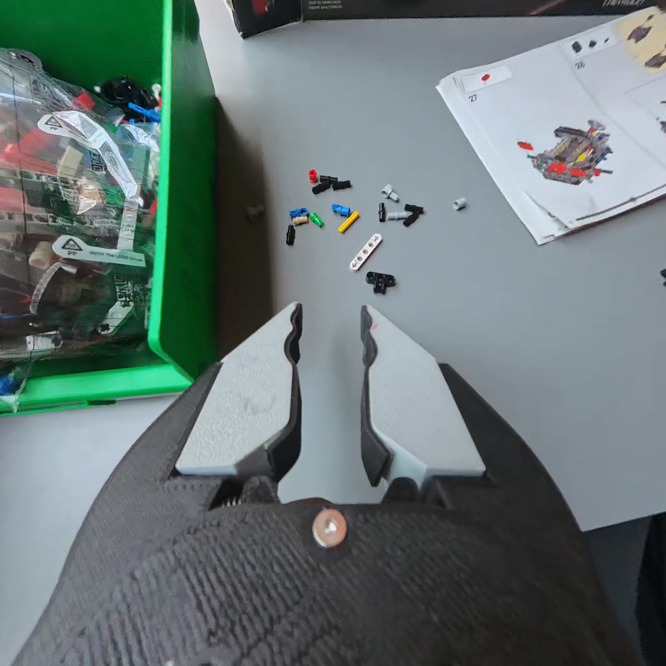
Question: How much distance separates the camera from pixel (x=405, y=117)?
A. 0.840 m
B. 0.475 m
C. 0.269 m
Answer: C

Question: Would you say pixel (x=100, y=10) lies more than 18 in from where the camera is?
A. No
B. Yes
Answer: A

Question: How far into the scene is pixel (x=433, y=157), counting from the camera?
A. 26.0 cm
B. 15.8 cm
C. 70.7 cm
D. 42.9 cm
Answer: A

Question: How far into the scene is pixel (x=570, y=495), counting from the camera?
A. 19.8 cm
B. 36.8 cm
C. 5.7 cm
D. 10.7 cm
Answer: A

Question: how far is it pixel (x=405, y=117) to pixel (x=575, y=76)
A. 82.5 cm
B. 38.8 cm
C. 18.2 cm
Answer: C

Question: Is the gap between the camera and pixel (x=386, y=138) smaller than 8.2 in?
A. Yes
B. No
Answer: B

